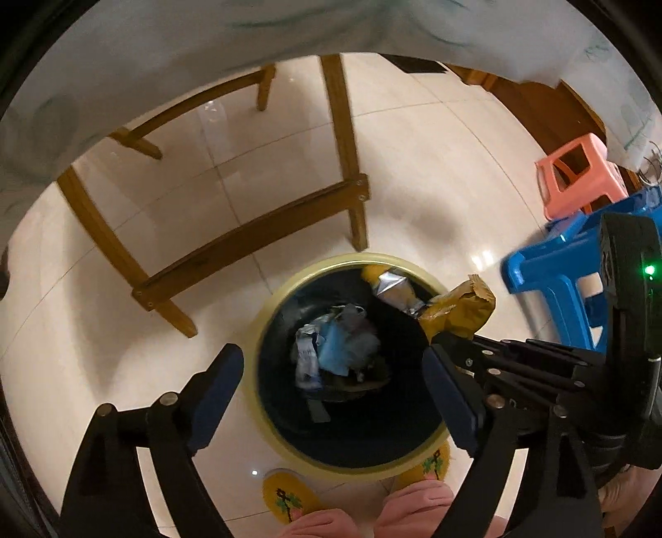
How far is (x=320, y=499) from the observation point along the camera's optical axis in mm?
379

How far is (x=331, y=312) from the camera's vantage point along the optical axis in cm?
37.9

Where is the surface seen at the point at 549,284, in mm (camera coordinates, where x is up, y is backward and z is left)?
(-8, -406, -481)

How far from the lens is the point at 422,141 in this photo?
1.993ft

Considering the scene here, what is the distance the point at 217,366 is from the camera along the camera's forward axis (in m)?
0.091

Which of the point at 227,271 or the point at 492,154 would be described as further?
the point at 492,154

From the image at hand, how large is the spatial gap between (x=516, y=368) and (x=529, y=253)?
0.550m

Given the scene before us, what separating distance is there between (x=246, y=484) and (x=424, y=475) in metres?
0.355

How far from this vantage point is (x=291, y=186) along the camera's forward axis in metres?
0.537

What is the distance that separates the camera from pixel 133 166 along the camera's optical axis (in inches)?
20.78

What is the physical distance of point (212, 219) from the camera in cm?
50.5

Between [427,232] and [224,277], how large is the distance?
442 mm

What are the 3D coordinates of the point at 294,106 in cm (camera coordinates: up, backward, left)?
(49.7, -60.4, 10.0)

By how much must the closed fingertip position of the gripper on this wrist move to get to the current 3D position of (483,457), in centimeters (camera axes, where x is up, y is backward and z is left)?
(-1.0, 8.6, -3.9)

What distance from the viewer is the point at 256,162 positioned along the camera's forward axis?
1.793ft

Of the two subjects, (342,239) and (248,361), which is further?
(342,239)

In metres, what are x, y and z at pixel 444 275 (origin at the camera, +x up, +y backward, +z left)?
(0.011, -0.515, -0.249)

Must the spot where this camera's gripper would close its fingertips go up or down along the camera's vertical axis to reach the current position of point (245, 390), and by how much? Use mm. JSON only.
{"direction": "down", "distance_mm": 66}

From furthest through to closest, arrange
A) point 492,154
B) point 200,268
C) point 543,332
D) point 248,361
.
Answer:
point 492,154, point 543,332, point 200,268, point 248,361

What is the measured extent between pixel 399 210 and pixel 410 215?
0.085ft

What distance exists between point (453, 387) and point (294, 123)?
2.281 ft

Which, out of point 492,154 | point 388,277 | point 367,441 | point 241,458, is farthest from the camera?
point 492,154

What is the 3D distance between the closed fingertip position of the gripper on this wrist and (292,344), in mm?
279

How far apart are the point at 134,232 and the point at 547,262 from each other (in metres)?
0.959

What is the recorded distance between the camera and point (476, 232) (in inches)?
21.65

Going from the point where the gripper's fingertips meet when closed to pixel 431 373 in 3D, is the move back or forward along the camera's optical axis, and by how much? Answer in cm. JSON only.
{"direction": "back", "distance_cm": 3.3}

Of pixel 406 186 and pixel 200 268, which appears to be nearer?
pixel 200 268
